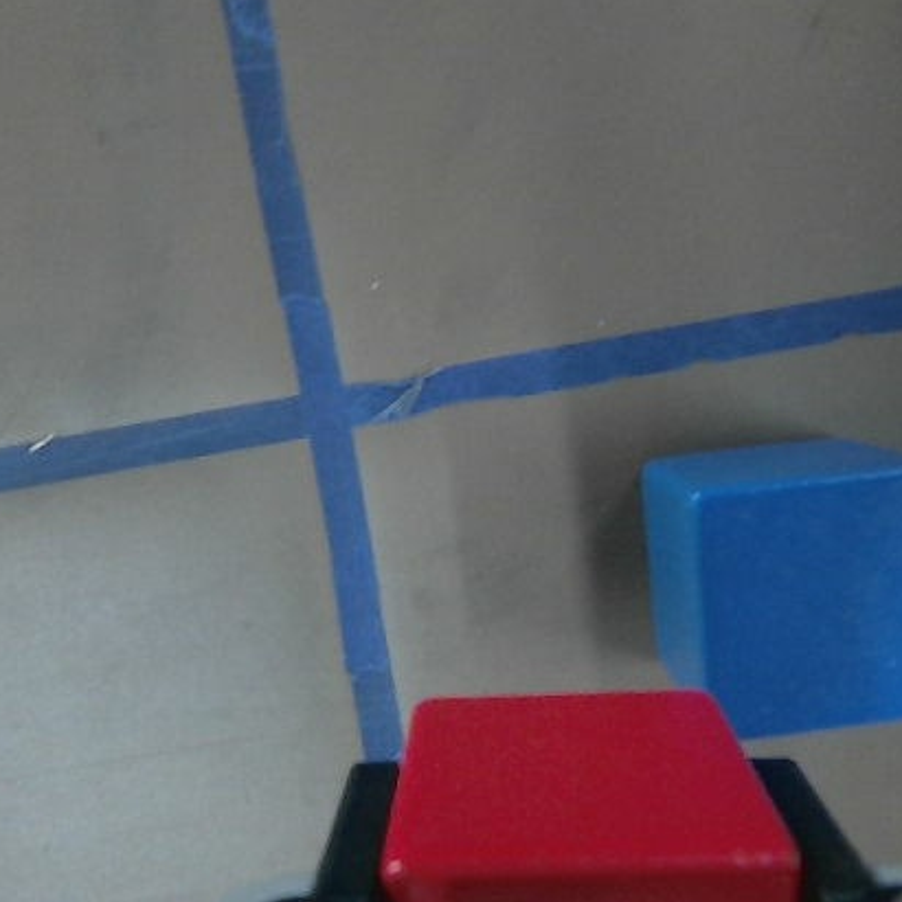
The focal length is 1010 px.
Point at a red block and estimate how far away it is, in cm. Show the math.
Pixel: (589, 808)
Endpoints: (387, 832), (791, 832)
Apparent span = 791 - 387 = 404 px
Physical span ≈ 4.9 cm
Distance from the camera = focal length × physical span / apparent span = 1010 × 4.9 / 404 = 12.2 cm
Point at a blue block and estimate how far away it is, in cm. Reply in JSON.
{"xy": [802, 580], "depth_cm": 19.2}
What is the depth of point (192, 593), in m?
0.238
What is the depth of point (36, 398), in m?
0.231
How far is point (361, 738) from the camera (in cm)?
24.3
